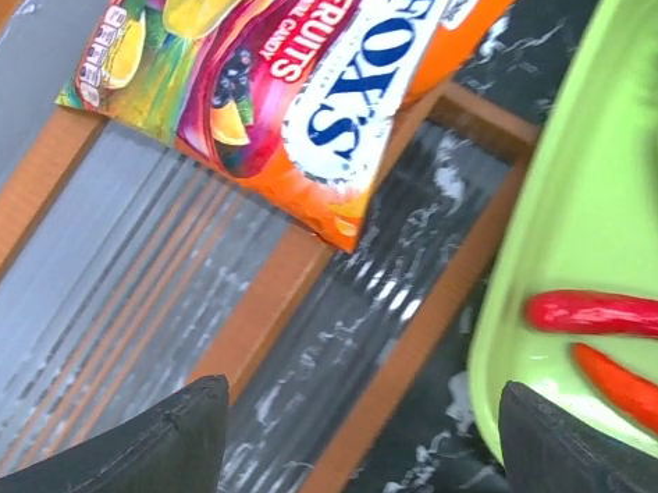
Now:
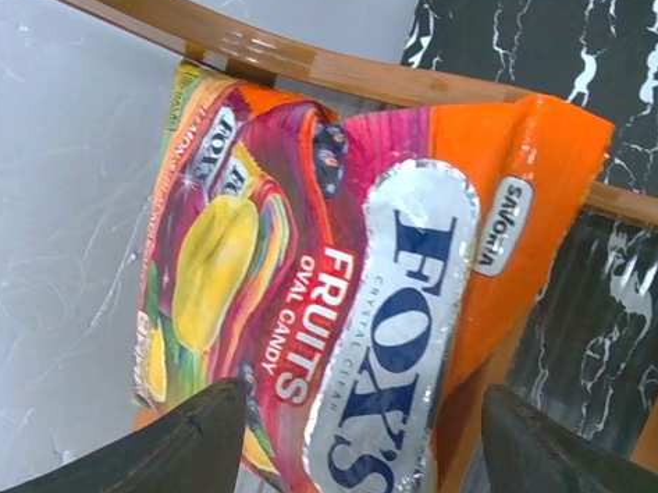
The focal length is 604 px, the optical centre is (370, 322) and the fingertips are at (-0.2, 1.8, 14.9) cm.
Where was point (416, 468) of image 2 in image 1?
[378, 134]
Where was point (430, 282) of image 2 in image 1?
[417, 13]
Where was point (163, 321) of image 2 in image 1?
[149, 13]
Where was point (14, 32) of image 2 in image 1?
out of view
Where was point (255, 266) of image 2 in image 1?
out of view
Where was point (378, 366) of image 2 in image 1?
[363, 63]
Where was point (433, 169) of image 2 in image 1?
out of view
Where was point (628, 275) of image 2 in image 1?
[449, 168]
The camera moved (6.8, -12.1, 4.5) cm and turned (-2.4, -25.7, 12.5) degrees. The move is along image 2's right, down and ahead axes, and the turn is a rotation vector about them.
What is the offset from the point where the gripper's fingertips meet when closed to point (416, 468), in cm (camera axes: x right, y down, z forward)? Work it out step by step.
Same point in image 1: (378, 134)
Lens distortion: small
Without the rotation = (378, 134) rotated by (2.4, 25.7, -12.5) degrees = (619, 56)
Disparity in y = 56 − 468 = -412 px
Pixels from centre = 56 − 322 = -266 px
Depth = (focal length × move down − pixels from centre × move ahead) ÷ disparity = (604 × (-12.1) − (-266) × 4.5) ÷ (-412) = (-7308.4 − (-1197)) ÷ (-412) = -6111.4 ÷ (-412) = 14.8 cm
Right of the camera = (x − centre x) × depth ÷ focal length = (416 − 370) × 14.8 ÷ 604 = 1.1 cm
Down from the camera = (y − centre y) × depth ÷ focal length = (468 − 322) × 14.8 ÷ 604 = 3.6 cm
From the fingertips = (right, down, depth) − fingertips = (1.1, 3.6, 14.8) − (-0.2, 1.8, 14.9) = (1.3, 1.8, -0.1) cm
Between the fingers? maybe
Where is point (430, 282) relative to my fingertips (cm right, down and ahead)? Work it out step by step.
Same point in image 1: (417, 13)
Lens distortion: small
Without the rotation = (417, 13) rotated by (2.4, 25.7, -12.5) degrees = (635, -96)
Disparity in y = -96 − 282 = -378 px
Pixels from centre = -96 − 322 = -418 px
Depth = (focal length × move down − pixels from centre × move ahead) ÷ disparity = (604 × (-12.1) − (-418) × 4.5) ÷ (-378) = (-7308.4 − (-1881)) ÷ (-378) = -5427.4 ÷ (-378) = 14.4 cm
Right of the camera = (x − centre x) × depth ÷ focal length = (430 − 370) × 14.4 ÷ 604 = 1.4 cm
Down from the camera = (y − centre y) × depth ÷ focal length = (282 − 322) × 14.4 ÷ 604 = -1.0 cm
From the fingertips = (right, down, depth) − fingertips = (1.4, -1.0, 14.4) − (-0.2, 1.8, 14.9) = (1.6, -2.8, -0.5) cm
Between the fingers? no
